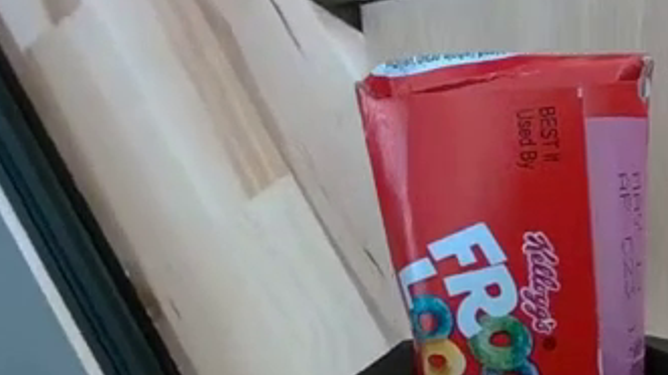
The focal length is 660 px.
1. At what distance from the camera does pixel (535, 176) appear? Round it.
Around 8 centimeters.
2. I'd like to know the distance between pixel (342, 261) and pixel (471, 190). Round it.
Around 21 centimeters.
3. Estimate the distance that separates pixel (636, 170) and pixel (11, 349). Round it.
Around 154 centimeters.
